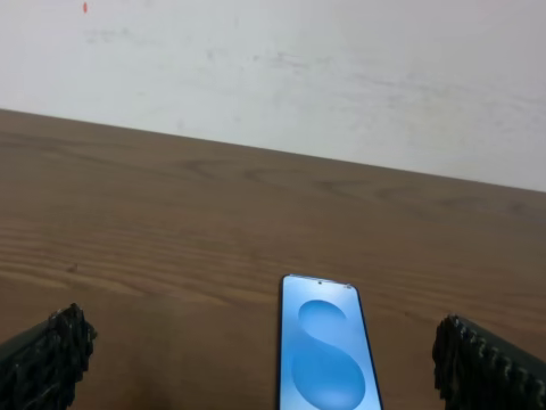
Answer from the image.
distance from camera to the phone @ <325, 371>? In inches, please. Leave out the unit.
10.7
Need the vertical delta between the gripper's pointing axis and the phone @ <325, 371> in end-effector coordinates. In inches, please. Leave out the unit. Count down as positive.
6.2
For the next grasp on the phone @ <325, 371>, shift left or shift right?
right
